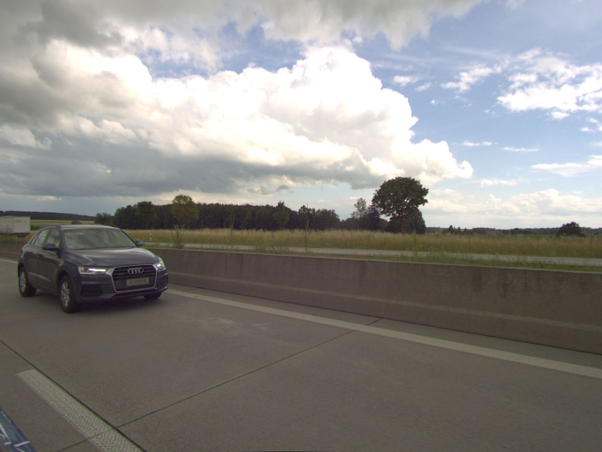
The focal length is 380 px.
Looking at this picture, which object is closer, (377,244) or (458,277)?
(458,277)

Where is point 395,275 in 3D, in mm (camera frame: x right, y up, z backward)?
(1516, -769, -6093)

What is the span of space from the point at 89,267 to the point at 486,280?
8787mm

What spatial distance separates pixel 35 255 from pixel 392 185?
34.1 m

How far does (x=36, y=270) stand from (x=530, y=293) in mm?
9809

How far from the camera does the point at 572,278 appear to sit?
4674 millimetres

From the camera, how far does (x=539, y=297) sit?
16.0 feet

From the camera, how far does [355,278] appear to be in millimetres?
6564

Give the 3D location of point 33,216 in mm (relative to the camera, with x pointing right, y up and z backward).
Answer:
(-45608, 1506, -62481)

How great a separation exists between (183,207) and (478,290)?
6349 centimetres

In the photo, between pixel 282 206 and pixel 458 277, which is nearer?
pixel 458 277

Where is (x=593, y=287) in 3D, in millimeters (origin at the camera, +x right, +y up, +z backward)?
(3458, -706, -4560)

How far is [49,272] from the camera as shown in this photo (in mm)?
8709

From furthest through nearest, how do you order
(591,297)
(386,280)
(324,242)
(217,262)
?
(324,242) → (217,262) → (386,280) → (591,297)

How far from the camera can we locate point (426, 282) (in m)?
5.80

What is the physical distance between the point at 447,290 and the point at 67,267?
8489mm

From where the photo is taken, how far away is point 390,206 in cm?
3853

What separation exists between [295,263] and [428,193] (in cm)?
3287

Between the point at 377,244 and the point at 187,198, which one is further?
the point at 187,198

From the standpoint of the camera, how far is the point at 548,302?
4823mm

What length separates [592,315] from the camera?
448 cm

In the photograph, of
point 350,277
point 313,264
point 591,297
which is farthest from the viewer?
point 313,264

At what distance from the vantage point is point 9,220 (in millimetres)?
63534
